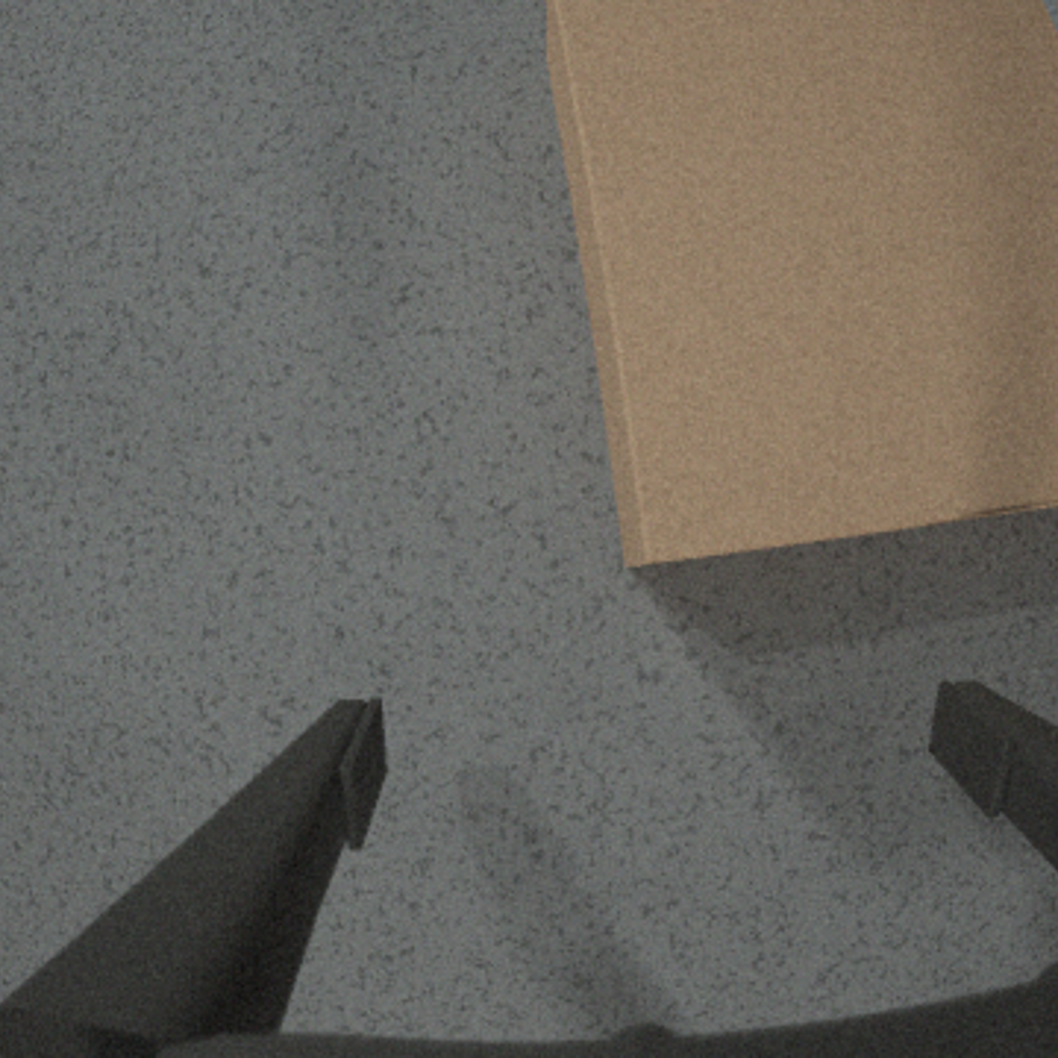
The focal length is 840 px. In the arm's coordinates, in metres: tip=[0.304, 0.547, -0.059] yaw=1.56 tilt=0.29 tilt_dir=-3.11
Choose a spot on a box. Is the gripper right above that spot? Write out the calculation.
Box: at (850, 268)
Where the gripper would land: (652, 708)
Error right in the picture ≈ 0.035 m
Error up in the picture ≈ 0.083 m
Picture right, in the arm's axes = (cos(yaw), sin(yaw)) = (cos(1.56), sin(1.56)) = (0.011, 1.000)
Picture up, in the arm's axes = (-sin(yaw), cos(yaw)) = (-1.000, 0.011)
Move = error right × picture right + error up × picture up = 0.035 × (0.011, 1.000) + 0.083 × (-1.000, 0.011) = (-0.083, 0.036) m
Target = tip + move = (0.304, 0.547) + (-0.083, 0.036) = (0.221, 0.583) m
Distance to move = √((-0.083)² + 0.036²) = 0.090 m
Lined up (within 0.02 m)? 0.090 ≥ 0.02, so no
